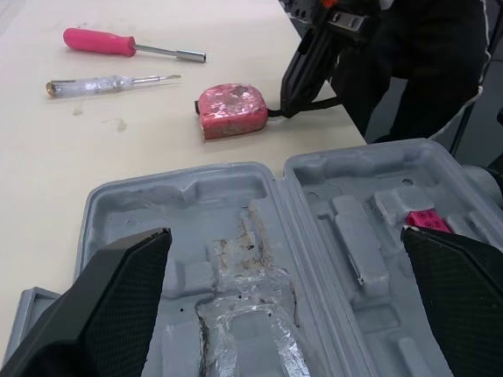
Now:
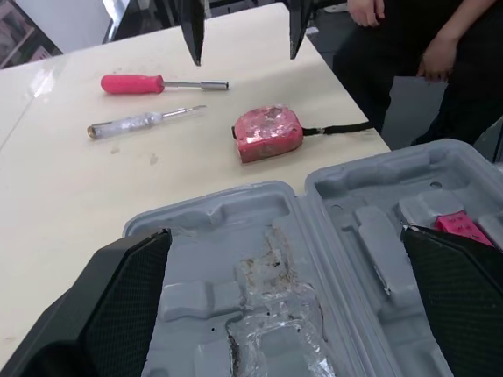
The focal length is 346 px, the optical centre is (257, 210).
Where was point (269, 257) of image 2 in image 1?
[243, 239]
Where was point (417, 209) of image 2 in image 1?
[391, 203]
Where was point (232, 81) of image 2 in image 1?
[209, 55]
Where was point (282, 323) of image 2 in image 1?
[253, 307]
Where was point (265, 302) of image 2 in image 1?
[237, 284]
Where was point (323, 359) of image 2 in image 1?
[293, 345]
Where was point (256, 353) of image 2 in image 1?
[225, 336]
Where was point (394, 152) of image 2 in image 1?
[371, 146]
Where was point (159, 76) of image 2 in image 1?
[131, 38]
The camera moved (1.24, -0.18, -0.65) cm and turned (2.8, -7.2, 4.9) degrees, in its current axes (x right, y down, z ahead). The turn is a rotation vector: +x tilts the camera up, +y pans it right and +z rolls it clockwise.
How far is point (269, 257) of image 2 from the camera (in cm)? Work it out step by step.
In image 1: (243, 239)
Lens distortion: small
Corrected for the turn = (243, 239) rotated by (-2.8, 7.2, -4.9) degrees = (290, 255)
Parallax in x = 290 - 269 = 21 px
Pixels from centre = 290 - 257 = 33 px
Depth = (focal length · move right - pixels from centre · move ahead) / parallax = (346 · 1.24 - 33 · (-0.65)) / 21 = (429.04 - (-21.45)) / 21 = 450.49 / 21 = 21.5 cm
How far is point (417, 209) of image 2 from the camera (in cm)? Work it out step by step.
In image 1: (391, 203)
Lens distortion: small
Corrected for the turn = (391, 203) rotated by (-2.8, 7.2, -4.9) degrees = (443, 206)
Parallax in x = 443 - 417 = 26 px
Pixels from centre = 443 - 257 = 186 px
Depth = (focal length · move right - pixels from centre · move ahead) / parallax = (346 · 1.24 - 186 · (-0.65)) / 26 = (429.04 - (-120.9)) / 26 = 549.94 / 26 = 21.2 cm
